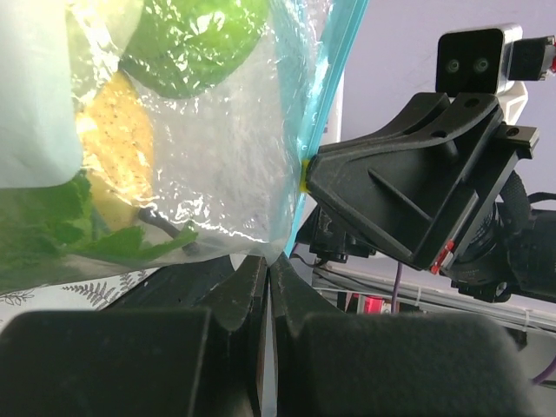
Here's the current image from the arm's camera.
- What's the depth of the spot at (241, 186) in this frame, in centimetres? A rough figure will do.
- That's 13 centimetres.
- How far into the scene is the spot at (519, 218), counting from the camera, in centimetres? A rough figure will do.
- 21 centimetres, roughly.
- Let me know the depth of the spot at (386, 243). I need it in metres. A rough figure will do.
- It's 0.17 metres away.
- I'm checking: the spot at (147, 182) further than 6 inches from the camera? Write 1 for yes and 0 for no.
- 0
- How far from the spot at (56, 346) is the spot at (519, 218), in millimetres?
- Just about 253 millimetres.
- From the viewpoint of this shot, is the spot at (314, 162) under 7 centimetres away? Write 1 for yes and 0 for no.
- 0
